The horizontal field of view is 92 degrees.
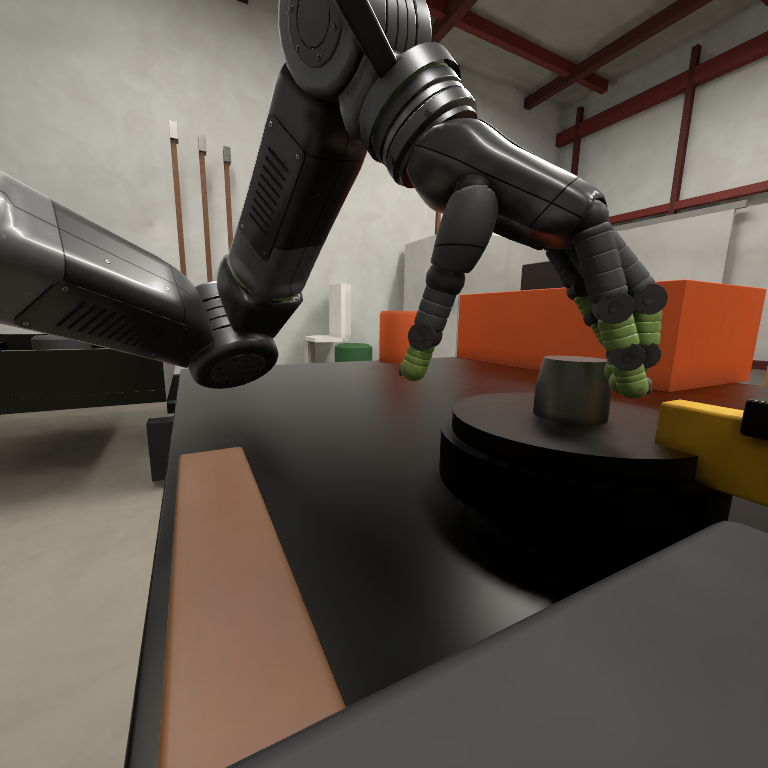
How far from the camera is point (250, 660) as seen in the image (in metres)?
0.088

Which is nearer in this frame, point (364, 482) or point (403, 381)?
point (364, 482)

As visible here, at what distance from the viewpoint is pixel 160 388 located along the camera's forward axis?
203.6cm

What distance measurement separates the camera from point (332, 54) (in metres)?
0.202

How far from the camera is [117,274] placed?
0.270m

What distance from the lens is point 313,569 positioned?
17.1 centimetres

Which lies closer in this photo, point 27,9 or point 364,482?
point 364,482

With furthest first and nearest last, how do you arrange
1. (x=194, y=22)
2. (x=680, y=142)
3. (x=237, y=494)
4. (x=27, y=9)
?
(x=680, y=142) → (x=194, y=22) → (x=27, y=9) → (x=237, y=494)

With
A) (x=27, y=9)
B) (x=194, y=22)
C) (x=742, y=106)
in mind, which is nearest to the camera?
(x=27, y=9)

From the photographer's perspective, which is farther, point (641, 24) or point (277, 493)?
point (641, 24)

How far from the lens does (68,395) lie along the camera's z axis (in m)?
1.856

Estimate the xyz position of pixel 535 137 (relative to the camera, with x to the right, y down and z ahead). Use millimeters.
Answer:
(2567, -4176, 6274)

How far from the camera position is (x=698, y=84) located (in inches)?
186.58

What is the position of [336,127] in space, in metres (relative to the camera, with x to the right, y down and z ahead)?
(-0.031, -0.169, 0.244)

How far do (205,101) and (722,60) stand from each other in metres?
6.107

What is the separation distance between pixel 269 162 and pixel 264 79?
17.813 feet

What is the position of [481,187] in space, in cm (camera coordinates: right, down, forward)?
(4.9, -9.9, 18.6)

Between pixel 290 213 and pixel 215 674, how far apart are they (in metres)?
0.277

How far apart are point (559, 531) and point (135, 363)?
2270mm

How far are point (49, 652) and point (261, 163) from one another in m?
1.504

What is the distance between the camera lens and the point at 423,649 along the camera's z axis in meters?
0.131

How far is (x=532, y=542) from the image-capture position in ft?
0.639

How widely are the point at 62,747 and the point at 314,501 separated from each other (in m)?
1.173
